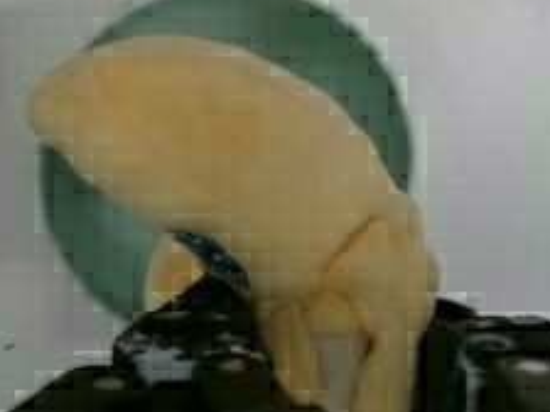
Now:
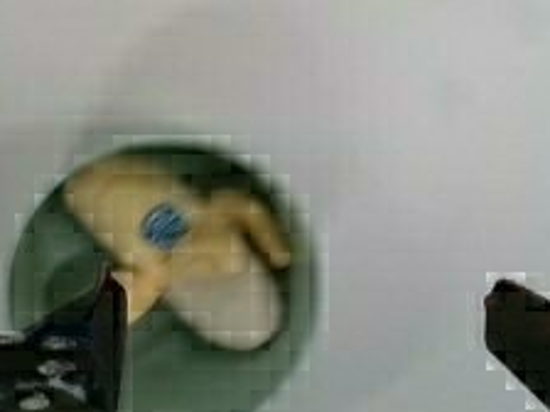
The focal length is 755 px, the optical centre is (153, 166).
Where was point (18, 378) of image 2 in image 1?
on the gripper
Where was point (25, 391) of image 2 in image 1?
on the gripper
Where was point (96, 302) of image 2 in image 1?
on the gripper
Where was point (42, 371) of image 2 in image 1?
on the gripper
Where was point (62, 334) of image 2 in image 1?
on the gripper
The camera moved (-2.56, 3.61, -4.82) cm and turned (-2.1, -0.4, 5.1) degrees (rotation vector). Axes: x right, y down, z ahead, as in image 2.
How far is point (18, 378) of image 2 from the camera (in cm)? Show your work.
Same point in image 1: it moves with the camera, so can't triangulate
Depth by eye ≈ 11.1 cm
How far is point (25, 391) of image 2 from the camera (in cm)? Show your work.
Same point in image 1: it moves with the camera, so can't triangulate
Depth by eye ≈ 10.5 cm
